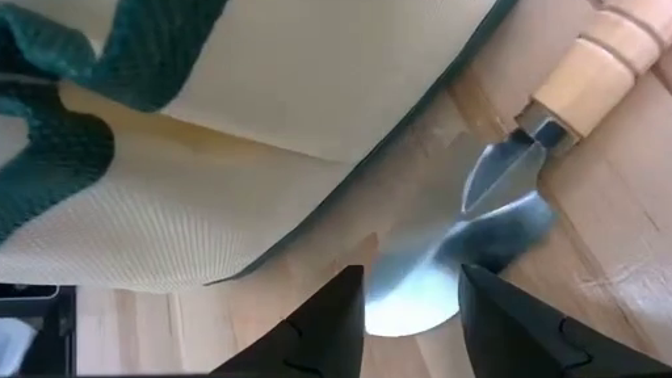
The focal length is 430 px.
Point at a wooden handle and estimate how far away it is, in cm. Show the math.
Location: (646, 17)
Endpoints: (598, 11), (654, 62)
Size in the image = √((654 − 598)² + (62 − 11)²) = 76 px
True size ≈ 1.6 cm
Depth = focal length × true size / size in the image = 430 × 1.6 / 76 = 9.1 cm
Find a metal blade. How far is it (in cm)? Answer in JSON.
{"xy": [479, 215], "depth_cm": 10.6}
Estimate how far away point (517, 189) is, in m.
0.101
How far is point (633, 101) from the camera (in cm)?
9.3
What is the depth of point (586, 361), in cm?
6.2
